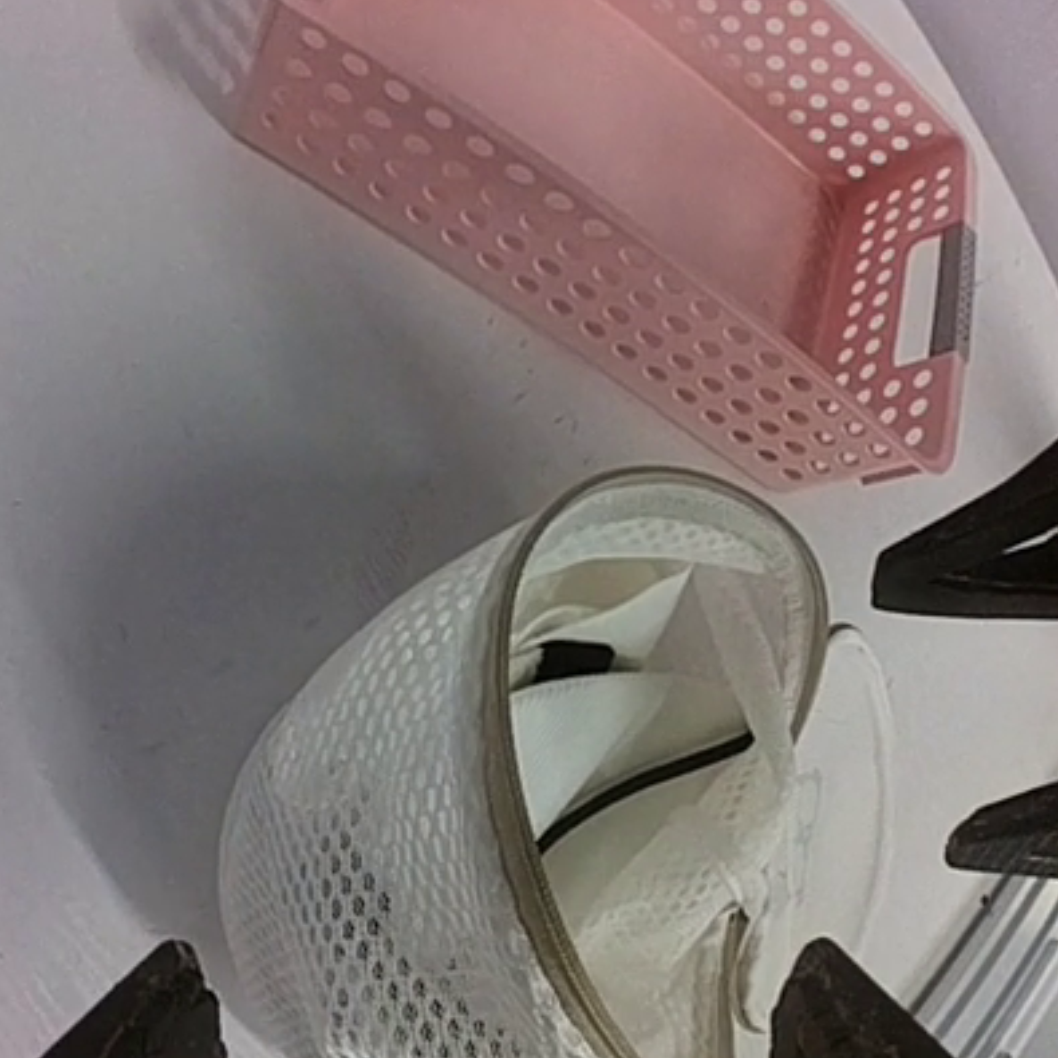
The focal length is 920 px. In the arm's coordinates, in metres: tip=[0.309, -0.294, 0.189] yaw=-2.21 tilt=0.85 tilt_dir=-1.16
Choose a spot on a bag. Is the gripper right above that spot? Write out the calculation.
Bag: at (510, 874)
Where the gripper would land: (283, 895)
Gap right in the picture ≈ 0.012 m
Gap up in the picture ≈ 0.013 m
Picture right, in the arm's axes = (cos(yaw), sin(yaw)) = (cos(-2.21), sin(-2.21)) = (-0.597, -0.803)
Picture up, in the arm's axes = (-sin(yaw), cos(yaw)) = (0.803, -0.597)
Move = gap right × picture right + gap up × picture up = 0.012 × (-0.597, -0.803) + 0.013 × (0.803, -0.597) = (0.003, -0.017) m
Goal = tip + move = (0.309, -0.294) + (0.003, -0.017) = (0.312, -0.311) m
Distance to move = √(0.003² + (-0.017)²) = 0.017 m
Lined up (within 0.02 m)? 0.017 < 0.02, so yes
